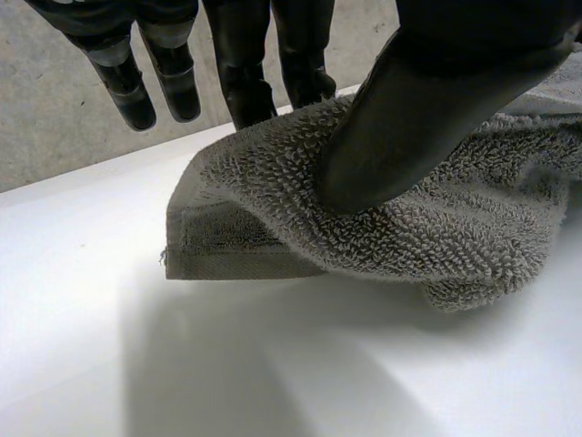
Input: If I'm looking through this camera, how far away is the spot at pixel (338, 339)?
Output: The spot at pixel (338, 339) sits about 16.6 cm away.
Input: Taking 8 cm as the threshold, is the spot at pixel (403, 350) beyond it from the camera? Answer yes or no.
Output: yes
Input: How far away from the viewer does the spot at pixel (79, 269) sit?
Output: Roughly 26.4 cm.
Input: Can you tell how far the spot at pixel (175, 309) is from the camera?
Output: The camera is 20.4 cm from the spot at pixel (175, 309).
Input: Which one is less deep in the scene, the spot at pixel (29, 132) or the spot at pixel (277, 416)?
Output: The spot at pixel (277, 416) is closer to the camera.
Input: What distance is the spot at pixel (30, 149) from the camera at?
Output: Around 57.5 cm.
